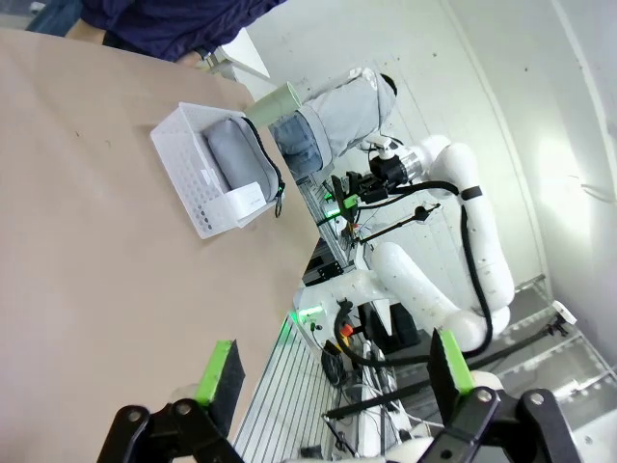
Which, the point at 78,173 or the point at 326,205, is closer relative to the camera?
the point at 78,173

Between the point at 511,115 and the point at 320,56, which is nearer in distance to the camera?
the point at 511,115

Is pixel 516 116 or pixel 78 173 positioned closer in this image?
pixel 78 173

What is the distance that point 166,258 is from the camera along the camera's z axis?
436mm

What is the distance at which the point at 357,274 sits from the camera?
106.2 centimetres

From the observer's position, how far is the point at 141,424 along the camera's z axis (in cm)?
8.3

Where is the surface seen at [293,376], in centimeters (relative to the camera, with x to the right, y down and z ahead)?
(-4.1, 38.9, 91.9)

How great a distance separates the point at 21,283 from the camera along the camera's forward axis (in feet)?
0.745

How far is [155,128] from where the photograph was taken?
1.624 feet

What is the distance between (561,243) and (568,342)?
88.3 cm

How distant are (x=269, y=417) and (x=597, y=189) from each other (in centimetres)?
225.4

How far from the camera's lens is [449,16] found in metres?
2.405

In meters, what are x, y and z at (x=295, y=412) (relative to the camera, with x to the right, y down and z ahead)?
(-0.033, 0.460, 0.837)

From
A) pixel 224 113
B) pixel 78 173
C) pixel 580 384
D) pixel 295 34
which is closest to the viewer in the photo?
pixel 78 173

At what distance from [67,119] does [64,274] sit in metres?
0.198

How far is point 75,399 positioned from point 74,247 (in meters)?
0.152

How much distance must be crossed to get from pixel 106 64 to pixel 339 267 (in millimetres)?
1728

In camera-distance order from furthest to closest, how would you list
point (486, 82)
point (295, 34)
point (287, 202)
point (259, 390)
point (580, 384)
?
point (295, 34)
point (486, 82)
point (580, 384)
point (287, 202)
point (259, 390)

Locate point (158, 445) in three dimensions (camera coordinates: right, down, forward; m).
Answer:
(-0.045, 0.063, 0.086)

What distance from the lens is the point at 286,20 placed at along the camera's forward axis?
9.037 feet

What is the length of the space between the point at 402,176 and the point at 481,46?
7.421 ft

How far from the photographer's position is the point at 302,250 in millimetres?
961

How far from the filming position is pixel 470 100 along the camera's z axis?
2618 mm
